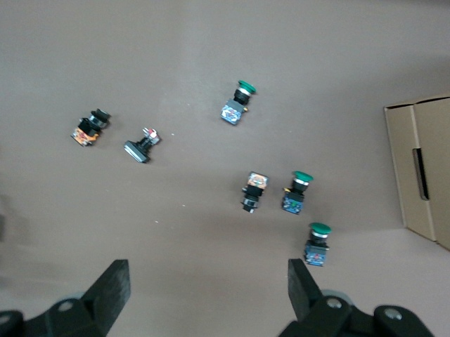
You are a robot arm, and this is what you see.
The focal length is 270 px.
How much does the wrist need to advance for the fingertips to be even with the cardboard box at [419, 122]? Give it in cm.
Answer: 26.4 cm.
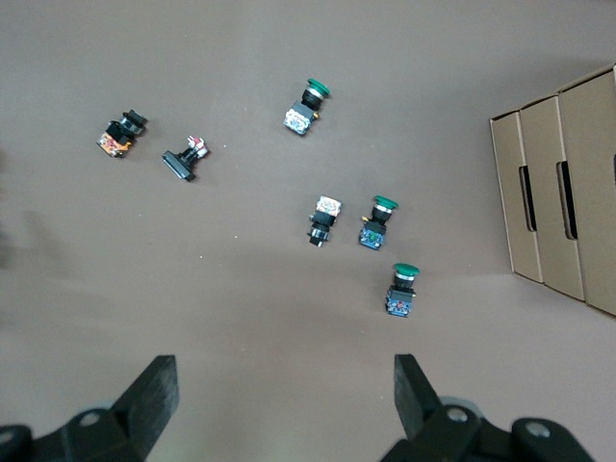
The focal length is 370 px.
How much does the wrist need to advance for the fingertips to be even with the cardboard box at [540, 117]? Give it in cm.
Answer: 28.3 cm.
